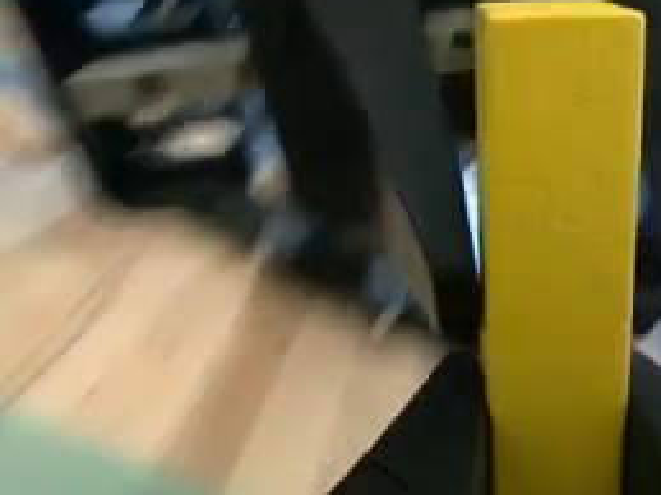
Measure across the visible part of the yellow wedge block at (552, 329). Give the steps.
Physical size ≈ 1.4 cm
Edge pixels: (486, 329), (629, 329)
Size in pixels = 629 − 486 = 143 px
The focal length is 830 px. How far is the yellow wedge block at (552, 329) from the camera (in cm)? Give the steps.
Depth = focal length × physical size / size in pixels = 830 × 1.4 / 143 = 8.1 cm
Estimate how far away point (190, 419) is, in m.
0.465
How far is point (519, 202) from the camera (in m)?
0.081
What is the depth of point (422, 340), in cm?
67.6
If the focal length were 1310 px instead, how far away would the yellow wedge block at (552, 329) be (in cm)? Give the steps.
Depth = focal length × physical size / size in pixels = 1310 × 1.4 / 143 = 12.8 cm
